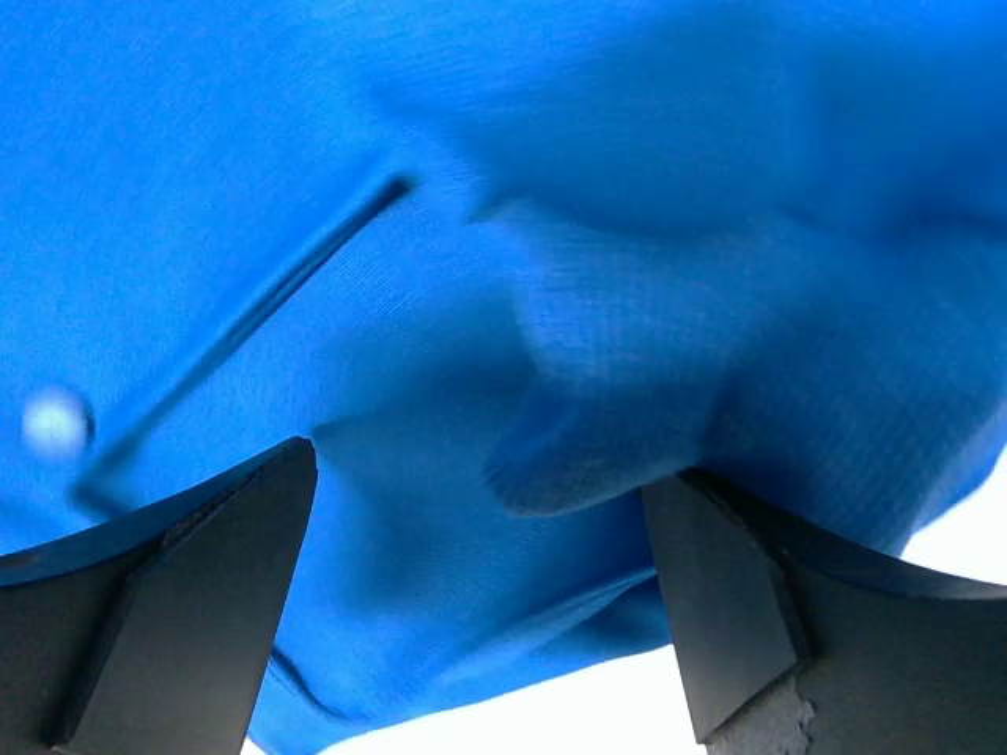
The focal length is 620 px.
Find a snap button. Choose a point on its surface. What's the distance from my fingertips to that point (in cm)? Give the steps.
Where the fingertips would meet: pixel (477, 455), depth ≈ 14.9 cm
Snap button: pixel (57, 425), depth ≈ 15.4 cm
Forward = object depth - fingertip depth = 15.4 - 14.9 = 0.5 cm
Right of the fingertips ≈ -10.7 cm
Down from the fingertips ≈ -0.7 cm
Straight-line distance = √(forward² + right² + down²) = √(0.5² + (-10.7)² + (-0.7)²) = 10.7 cm
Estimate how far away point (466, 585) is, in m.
0.154
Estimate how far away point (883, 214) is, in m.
0.113
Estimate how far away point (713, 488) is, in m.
0.110
